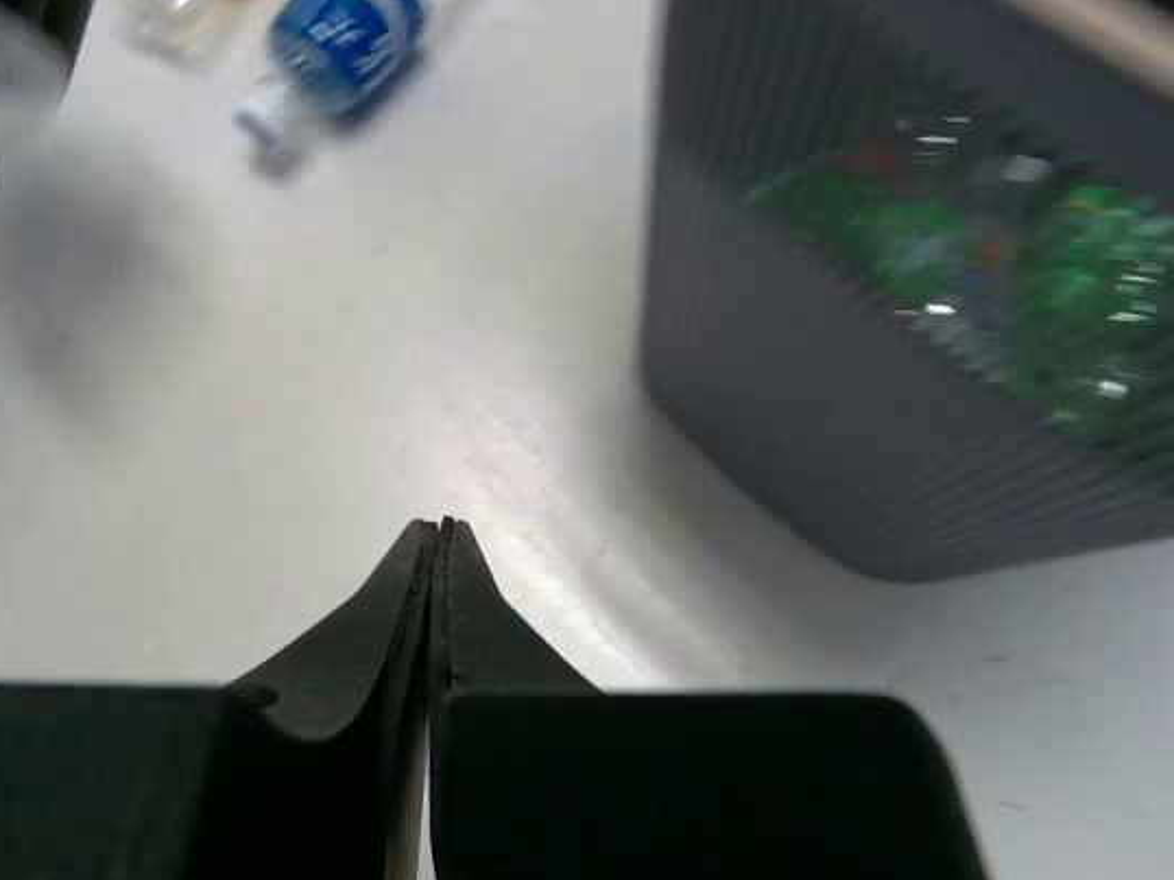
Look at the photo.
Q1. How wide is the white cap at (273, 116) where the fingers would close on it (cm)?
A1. 3.5 cm

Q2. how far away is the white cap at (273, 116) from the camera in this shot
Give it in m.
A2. 0.445 m

